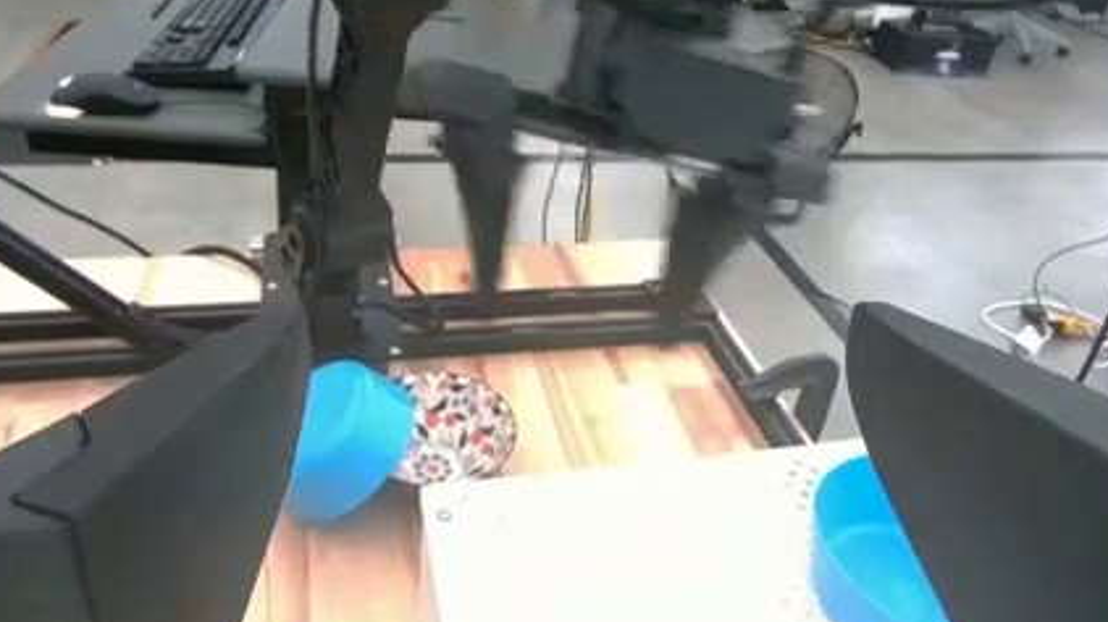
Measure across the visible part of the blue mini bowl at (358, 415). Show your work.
True size ≈ 10.2 cm
Opposite edges: (341, 514), (369, 367)
Apparent size = sqrt((369 - 341)^2 + (514 - 367)^2) = 150 px
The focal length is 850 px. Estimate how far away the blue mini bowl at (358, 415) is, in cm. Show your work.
Depth = focal length * true size / apparent size = 850 * 10.2 / 150 = 57.8 cm
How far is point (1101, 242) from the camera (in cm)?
302.3
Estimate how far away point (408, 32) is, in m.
0.561
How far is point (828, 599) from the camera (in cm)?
42.2
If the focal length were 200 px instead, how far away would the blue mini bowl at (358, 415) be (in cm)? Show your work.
Depth = focal length * true size / apparent size = 200 * 10.2 / 150 = 13.6 cm
